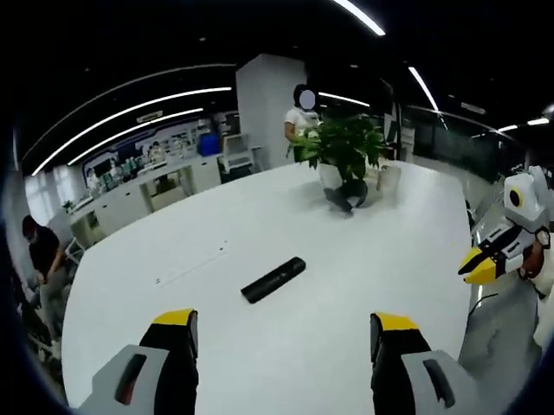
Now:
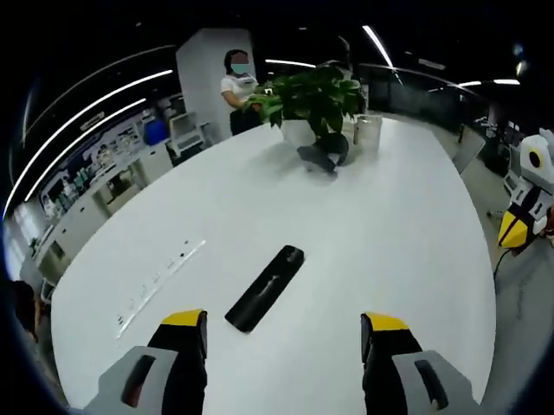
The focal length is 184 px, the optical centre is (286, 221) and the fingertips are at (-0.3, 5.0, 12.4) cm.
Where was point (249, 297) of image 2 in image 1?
[261, 282]
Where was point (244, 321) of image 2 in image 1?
[253, 296]
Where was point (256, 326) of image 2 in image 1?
[260, 302]
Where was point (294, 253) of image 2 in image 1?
[299, 263]
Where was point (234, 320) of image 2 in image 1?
[247, 293]
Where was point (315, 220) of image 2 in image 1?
[323, 245]
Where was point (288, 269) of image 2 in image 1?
[292, 272]
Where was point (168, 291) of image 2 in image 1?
[194, 276]
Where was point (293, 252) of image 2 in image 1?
[299, 262]
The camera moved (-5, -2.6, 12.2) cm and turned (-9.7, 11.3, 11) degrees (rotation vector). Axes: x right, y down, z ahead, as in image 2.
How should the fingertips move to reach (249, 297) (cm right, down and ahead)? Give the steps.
In image 1: (261, 282)
Lens distortion: small
Without the rotation = (261, 282) rotated by (9.7, -11.3, -11) degrees = (234, 258)
Shift in y = 258 - 297 = -39 px
Pixels from centre = 258 - 221 = 37 px
Depth = (focal length × move down - pixels from centre × move ahead) / shift = (184 × (-2.6) - 37 × 12.2) / (-39) = (-478.4 - 451.4) / (-39) = -929.8 / (-39) = 23.8 cm
Right of the camera ≈ -5.1 cm
Down from the camera ≈ 10.5 cm
Offset = (right, down, depth) - fingertips = (-5.1, 10.5, 23.8) - (-0.3, 5.0, 12.4) = (-4.8, 5.5, 11.4) cm
Between the fingers? no
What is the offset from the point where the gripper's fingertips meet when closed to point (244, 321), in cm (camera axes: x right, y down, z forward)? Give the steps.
In image 1: (253, 296)
Lens distortion: too large to triangulate
Estimated depth ≈ 20.7 cm
Right of the camera ≈ -5.4 cm
Down from the camera ≈ 12.8 cm
Offset = (right, down, depth) - fingertips = (-5.4, 12.8, 20.7) - (-0.3, 5.0, 12.4) = (-5.1, 7.8, 8.3) cm
Between the fingers? no
